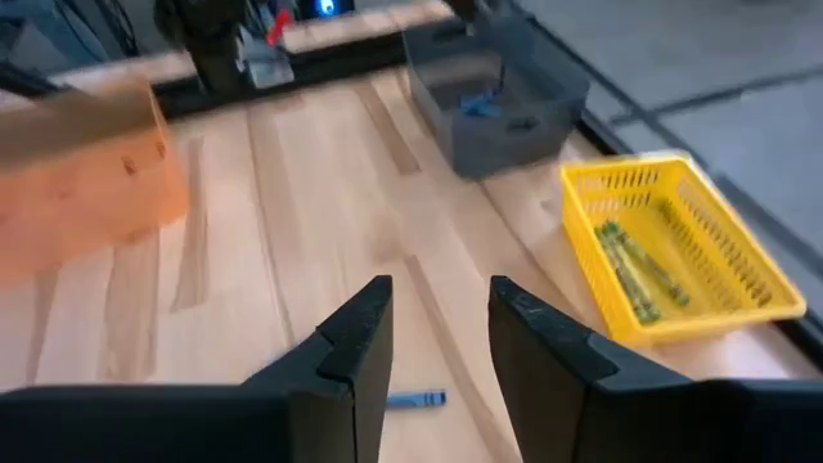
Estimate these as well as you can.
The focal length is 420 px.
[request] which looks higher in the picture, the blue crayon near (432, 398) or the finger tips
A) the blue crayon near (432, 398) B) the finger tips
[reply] B) the finger tips
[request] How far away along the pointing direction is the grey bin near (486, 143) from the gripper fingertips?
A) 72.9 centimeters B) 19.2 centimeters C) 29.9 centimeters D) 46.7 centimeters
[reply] C) 29.9 centimeters
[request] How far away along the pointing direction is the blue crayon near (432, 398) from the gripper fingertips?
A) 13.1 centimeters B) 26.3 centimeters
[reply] A) 13.1 centimeters
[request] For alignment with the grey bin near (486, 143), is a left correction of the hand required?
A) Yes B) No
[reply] B) No
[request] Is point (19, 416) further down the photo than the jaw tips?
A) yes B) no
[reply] A) yes
